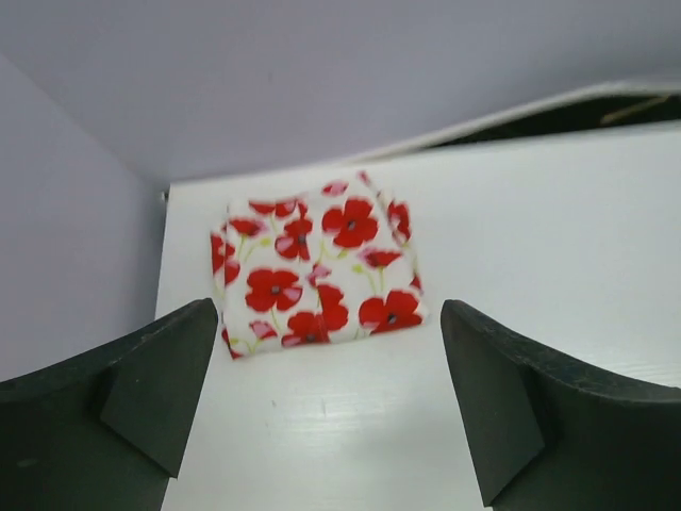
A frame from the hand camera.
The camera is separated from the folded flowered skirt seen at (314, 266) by 18.0 inches.
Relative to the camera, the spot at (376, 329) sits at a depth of 16.8 inches.
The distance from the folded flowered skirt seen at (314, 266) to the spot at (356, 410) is 6.2 inches.
